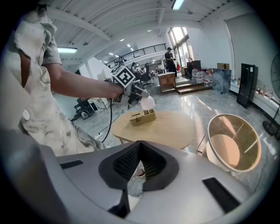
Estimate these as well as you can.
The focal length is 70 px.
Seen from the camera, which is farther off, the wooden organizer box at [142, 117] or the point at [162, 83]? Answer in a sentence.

Seen from the camera, of the wooden organizer box at [142, 117] and the point at [162, 83] the further one is the point at [162, 83].

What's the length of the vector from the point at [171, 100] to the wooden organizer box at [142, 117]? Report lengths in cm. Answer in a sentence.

The estimated distance from the wooden organizer box at [142, 117] to the point at [171, 100] is 168cm.

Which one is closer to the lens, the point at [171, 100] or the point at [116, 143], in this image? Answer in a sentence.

Looking at the point at [171, 100] and the point at [116, 143], the camera sits closer to the point at [116, 143].

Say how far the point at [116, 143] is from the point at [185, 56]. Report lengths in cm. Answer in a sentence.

The direct distance between the point at [116, 143] and the point at [185, 56] works out to 690cm.

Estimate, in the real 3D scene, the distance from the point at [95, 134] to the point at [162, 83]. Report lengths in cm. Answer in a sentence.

Between the point at [95, 134] and the point at [162, 83], the distance is 286cm.

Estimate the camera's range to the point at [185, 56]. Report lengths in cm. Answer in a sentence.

The photo places the point at [185, 56] at a depth of 390cm.

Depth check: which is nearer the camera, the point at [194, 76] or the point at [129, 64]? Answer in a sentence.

Of the point at [194, 76] and the point at [129, 64], the camera is closer to the point at [194, 76].

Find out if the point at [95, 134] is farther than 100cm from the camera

Yes

